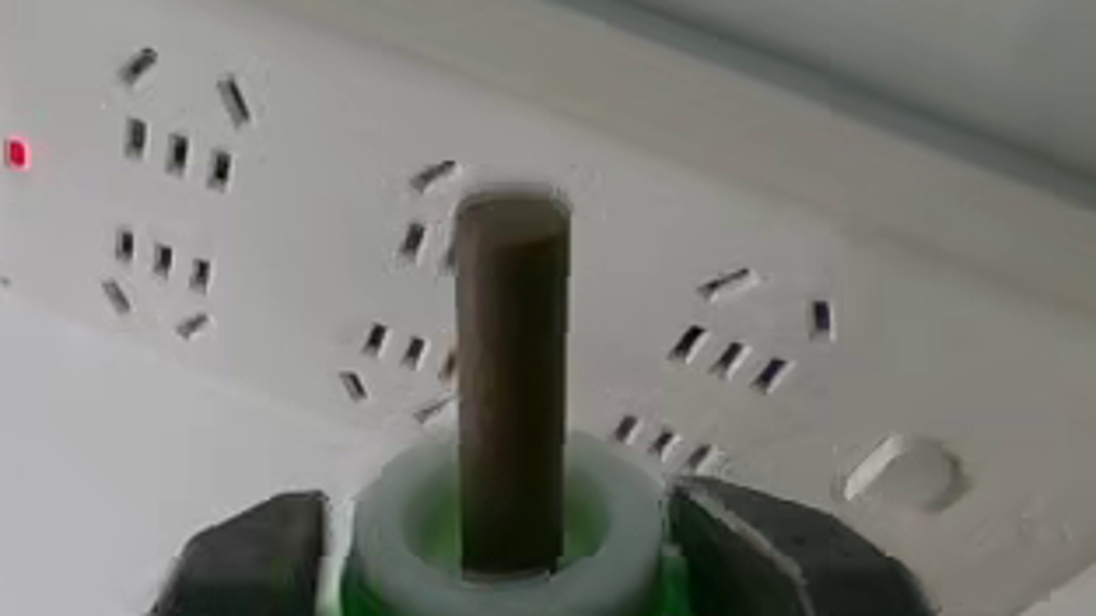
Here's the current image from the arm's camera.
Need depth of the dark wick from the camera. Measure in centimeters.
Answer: Approximately 9 cm.
